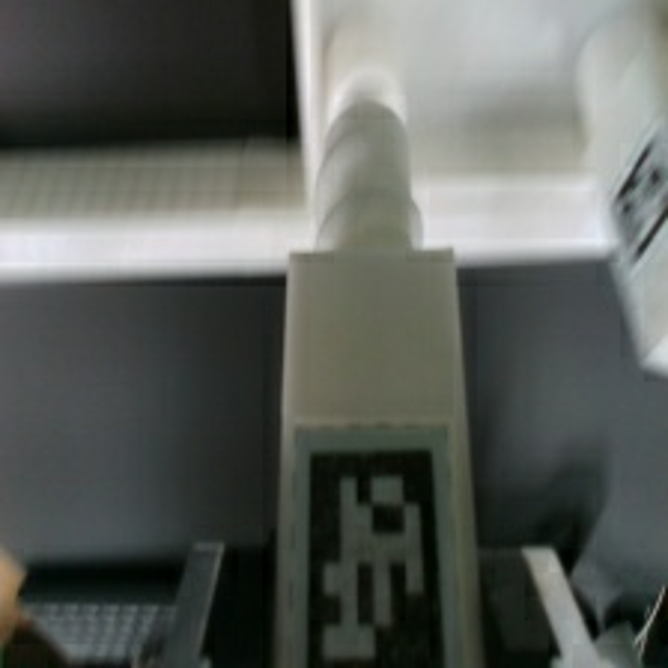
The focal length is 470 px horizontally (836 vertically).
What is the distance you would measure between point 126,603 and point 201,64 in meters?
0.35

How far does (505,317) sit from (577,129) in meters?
0.08

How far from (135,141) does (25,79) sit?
49 mm

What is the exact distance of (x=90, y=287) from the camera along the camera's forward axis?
0.27m

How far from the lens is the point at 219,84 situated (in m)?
0.22

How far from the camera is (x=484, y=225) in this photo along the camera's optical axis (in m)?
0.22

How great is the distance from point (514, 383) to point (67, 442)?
0.32 m

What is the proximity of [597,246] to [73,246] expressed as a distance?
255 millimetres

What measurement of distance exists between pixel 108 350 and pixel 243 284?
0.10 m

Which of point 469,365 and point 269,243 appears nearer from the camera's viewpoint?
point 269,243

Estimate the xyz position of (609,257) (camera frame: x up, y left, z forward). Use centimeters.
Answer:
(2.3, -15.5, 27.1)

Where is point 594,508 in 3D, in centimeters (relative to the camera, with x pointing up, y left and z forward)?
(-8.4, -21.4, 39.4)

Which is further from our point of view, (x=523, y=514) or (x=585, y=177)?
(x=523, y=514)

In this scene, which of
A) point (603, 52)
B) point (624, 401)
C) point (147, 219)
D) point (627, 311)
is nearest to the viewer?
point (603, 52)

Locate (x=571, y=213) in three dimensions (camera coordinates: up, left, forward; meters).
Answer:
(0.030, -0.109, 0.221)

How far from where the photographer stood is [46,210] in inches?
9.07

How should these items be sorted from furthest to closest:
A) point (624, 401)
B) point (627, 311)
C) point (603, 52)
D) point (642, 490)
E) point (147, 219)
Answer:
point (642, 490)
point (624, 401)
point (627, 311)
point (147, 219)
point (603, 52)

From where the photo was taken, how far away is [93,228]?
229 millimetres

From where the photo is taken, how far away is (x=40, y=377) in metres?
0.31

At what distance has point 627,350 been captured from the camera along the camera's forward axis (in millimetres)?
307

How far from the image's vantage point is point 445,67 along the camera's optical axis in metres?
0.21

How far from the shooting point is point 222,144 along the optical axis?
23.2cm

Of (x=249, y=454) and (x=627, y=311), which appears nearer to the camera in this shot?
(x=627, y=311)
